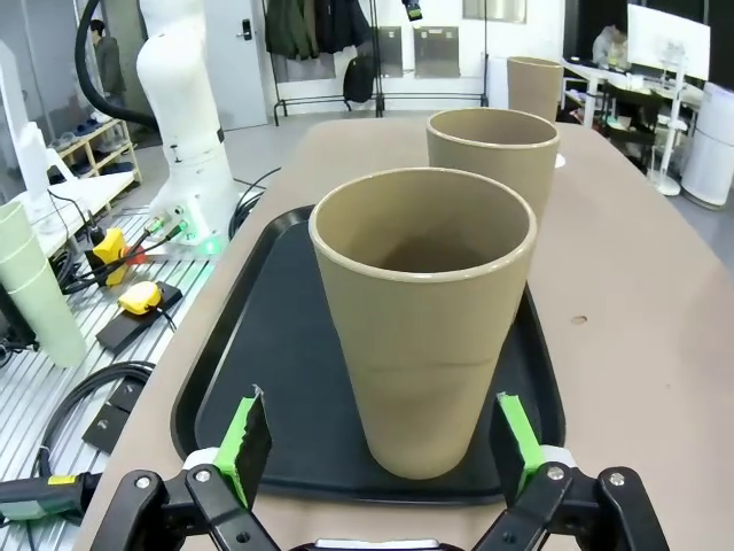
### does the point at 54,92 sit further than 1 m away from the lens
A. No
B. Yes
B.

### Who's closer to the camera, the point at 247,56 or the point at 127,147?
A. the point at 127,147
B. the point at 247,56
A.

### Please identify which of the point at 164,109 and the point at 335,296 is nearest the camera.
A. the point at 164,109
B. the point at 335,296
B.

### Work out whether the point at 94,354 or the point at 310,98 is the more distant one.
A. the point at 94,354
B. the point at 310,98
B.

